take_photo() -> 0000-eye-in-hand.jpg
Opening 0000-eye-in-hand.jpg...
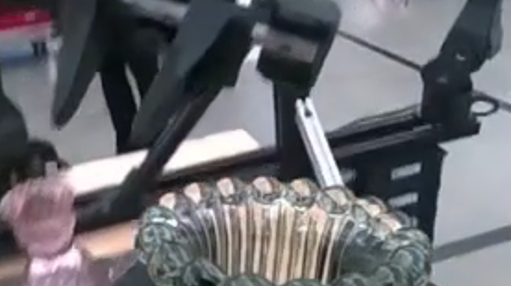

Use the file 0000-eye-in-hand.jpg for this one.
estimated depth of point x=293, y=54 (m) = 0.301
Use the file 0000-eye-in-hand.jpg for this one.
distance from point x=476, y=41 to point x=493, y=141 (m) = 2.044
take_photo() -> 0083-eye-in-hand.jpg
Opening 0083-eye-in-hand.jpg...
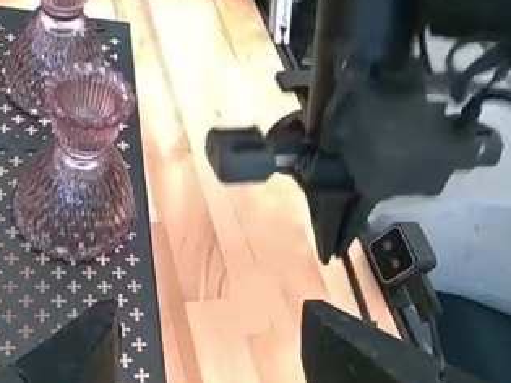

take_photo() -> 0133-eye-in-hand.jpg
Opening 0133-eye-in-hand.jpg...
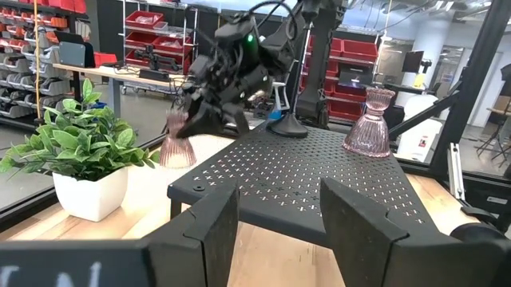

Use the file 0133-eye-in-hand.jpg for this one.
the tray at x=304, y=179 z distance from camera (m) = 0.257
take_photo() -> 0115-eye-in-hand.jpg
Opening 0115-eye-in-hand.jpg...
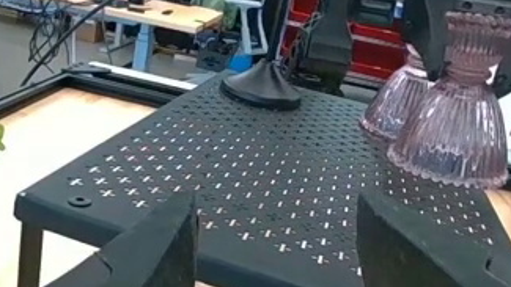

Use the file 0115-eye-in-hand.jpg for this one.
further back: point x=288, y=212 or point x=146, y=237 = point x=288, y=212
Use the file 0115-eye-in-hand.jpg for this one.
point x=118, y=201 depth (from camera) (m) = 0.216
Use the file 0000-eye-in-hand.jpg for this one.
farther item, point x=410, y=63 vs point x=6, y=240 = point x=410, y=63
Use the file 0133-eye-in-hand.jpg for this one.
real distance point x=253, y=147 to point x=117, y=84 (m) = 2.726
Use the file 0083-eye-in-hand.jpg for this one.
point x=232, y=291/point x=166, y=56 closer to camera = point x=232, y=291
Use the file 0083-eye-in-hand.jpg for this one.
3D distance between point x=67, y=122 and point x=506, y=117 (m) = 2.391
